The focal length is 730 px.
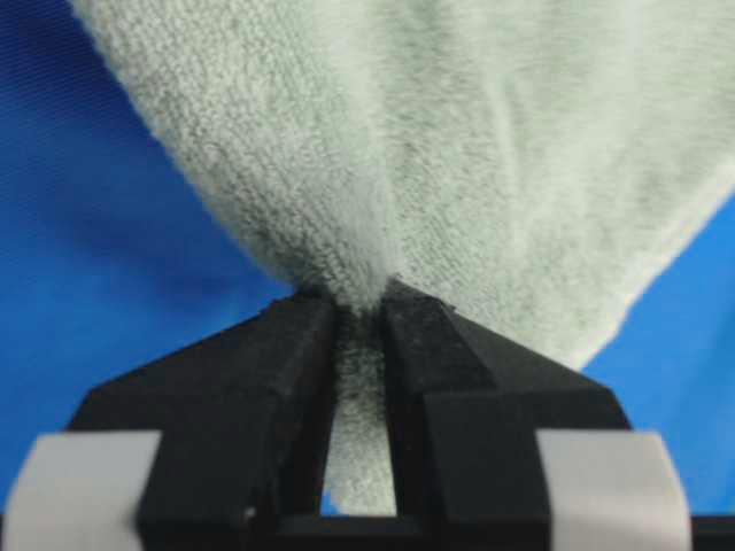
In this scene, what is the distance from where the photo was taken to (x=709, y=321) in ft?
0.93

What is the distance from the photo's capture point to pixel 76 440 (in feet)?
0.31

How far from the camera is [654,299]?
274 millimetres

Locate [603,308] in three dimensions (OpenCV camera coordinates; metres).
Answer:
(0.085, 0.013, 0.248)

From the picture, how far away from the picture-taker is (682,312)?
0.916ft

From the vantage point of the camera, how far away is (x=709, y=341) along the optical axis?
0.934 feet

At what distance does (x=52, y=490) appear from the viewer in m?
0.09

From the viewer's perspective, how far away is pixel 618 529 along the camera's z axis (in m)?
0.08

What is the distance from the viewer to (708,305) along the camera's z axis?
282 mm

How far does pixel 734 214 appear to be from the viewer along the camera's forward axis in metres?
0.28
